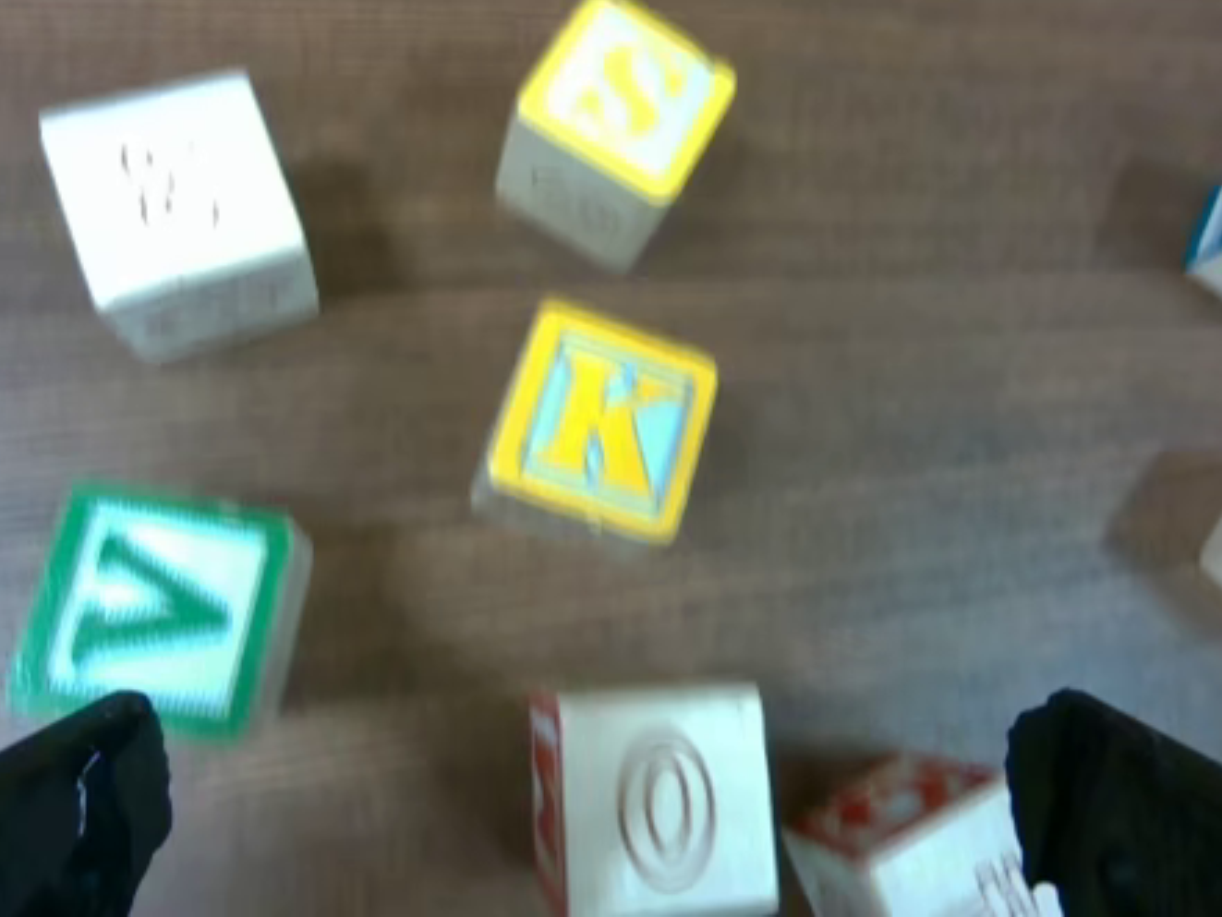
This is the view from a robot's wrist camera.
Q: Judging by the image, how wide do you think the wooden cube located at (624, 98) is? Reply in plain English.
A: 3.0 cm, roughly.
